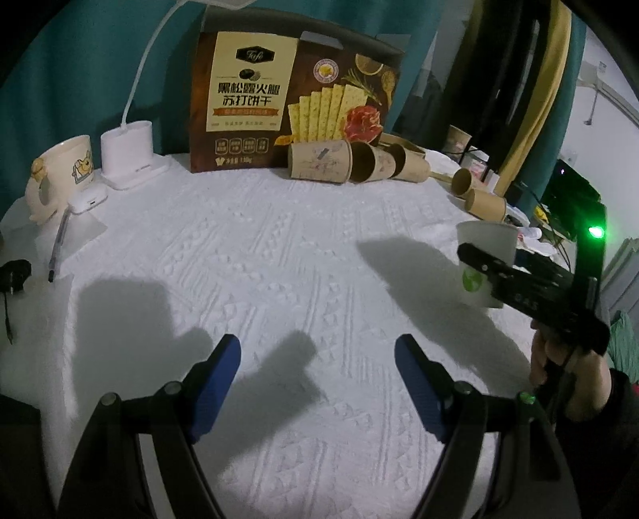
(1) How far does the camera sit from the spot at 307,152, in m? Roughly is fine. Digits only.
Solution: 0.32
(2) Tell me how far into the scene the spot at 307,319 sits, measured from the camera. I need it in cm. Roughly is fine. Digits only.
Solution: 19
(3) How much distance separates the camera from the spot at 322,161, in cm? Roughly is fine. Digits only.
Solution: 33
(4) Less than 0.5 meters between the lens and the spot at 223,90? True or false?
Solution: True.
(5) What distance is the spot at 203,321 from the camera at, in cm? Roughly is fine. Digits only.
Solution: 17
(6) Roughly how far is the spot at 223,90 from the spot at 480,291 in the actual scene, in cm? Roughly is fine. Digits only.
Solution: 39
